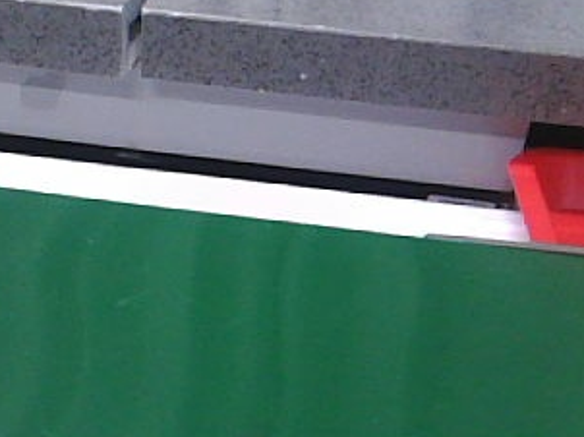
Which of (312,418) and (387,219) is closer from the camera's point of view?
(312,418)

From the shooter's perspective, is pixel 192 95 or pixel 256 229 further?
pixel 192 95

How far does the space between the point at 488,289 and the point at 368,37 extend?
202mm

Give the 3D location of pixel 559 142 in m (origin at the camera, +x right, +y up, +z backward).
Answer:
(0.146, 0.041, -0.541)

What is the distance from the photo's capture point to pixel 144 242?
0.347 metres

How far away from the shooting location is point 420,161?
557 mm

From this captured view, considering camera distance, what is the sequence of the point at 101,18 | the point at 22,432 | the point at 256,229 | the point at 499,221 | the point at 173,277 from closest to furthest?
the point at 22,432 → the point at 173,277 → the point at 256,229 → the point at 101,18 → the point at 499,221

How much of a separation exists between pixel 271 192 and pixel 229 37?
0.092m

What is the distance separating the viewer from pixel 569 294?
1.134ft

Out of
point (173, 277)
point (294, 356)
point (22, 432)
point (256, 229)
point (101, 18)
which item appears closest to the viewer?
point (22, 432)

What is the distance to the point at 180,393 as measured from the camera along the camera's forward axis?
27.6 centimetres

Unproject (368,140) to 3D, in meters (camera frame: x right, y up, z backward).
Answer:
(0.043, 0.045, -0.553)

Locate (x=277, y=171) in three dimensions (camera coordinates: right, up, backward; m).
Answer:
(-0.009, 0.028, -0.566)

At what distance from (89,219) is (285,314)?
0.091 metres

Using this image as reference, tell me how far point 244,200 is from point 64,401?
10.97 inches

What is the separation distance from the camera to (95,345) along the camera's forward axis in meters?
0.292

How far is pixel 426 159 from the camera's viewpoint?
1.823 feet

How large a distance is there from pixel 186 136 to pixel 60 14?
3.95 inches

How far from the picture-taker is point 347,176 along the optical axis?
0.566 metres

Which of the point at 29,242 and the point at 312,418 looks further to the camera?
the point at 29,242

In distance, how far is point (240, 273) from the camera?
33.6cm

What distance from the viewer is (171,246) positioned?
13.65 inches

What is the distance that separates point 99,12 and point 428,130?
0.192m
